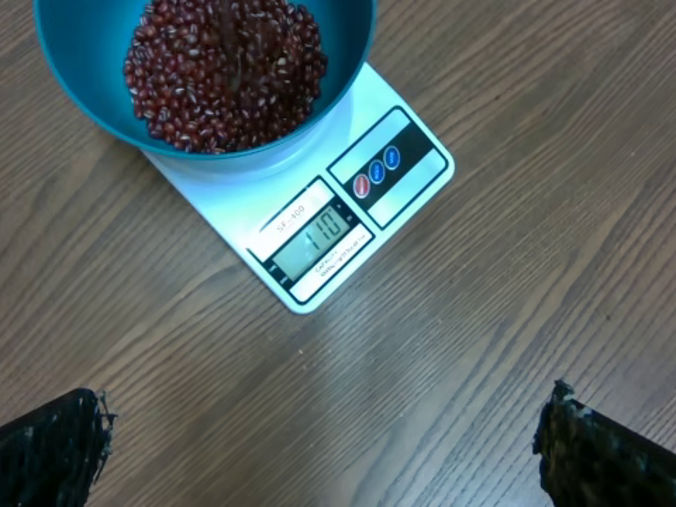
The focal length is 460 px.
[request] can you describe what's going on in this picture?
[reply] a white digital kitchen scale sits on a wood-grain surface, holding a blue bowl with dark red beans in it. two dark, frayed-looking gripper tips poke in at the bottom corners.
[request] Tell me how far into the scene the spot at pixel x=234, y=137 sits, measured from the camera.
[reply] From the viewpoint of this photo, the spot at pixel x=234, y=137 is 26.7 centimeters away.
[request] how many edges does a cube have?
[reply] twelve edges
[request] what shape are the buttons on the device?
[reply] the buttons are round.
[request] Compare the depth of the spot at pixel x=664, y=233 and the scale @ x=283, y=190. Which is farther?
[reply] Ranking the spot at pixel x=664, y=233 and the scale @ x=283, y=190 by depth, the farther comes out as the spot at pixel x=664, y=233.
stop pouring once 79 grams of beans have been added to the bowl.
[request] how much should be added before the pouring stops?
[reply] 79 grams
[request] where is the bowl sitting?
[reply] the bowl is on top of the white kitchen scale.
